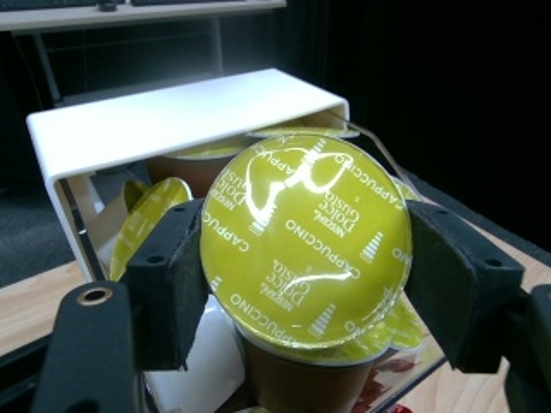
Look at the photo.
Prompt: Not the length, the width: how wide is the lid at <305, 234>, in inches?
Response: 2.0 in

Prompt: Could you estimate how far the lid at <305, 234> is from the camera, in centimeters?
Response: 8.8 cm

